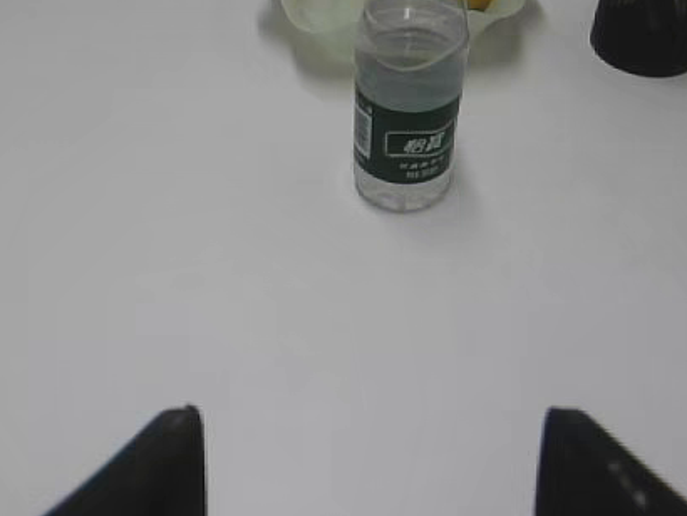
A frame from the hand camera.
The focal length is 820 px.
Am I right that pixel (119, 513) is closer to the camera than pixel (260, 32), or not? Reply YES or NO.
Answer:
YES.
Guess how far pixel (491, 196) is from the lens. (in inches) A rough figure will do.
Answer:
19 inches.
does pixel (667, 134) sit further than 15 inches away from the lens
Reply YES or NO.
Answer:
YES.
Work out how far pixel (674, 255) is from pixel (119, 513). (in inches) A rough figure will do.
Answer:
17 inches.
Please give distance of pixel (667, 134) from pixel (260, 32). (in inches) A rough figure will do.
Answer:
11 inches.
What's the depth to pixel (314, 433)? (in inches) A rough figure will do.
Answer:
15 inches.
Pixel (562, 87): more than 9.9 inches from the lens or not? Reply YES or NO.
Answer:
YES.
